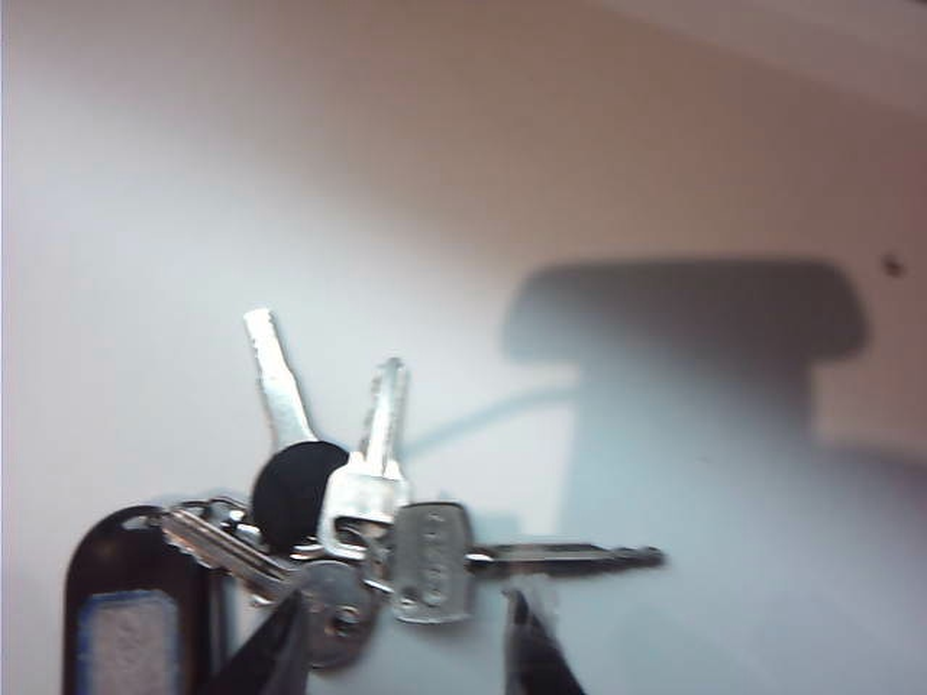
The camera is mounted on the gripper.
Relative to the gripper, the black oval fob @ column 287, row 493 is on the left.
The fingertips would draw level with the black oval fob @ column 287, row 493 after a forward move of 57 mm.
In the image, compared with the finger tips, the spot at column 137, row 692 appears lower.
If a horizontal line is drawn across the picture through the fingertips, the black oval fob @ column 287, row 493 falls above it.
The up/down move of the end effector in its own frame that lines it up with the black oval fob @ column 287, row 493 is 35 mm down.
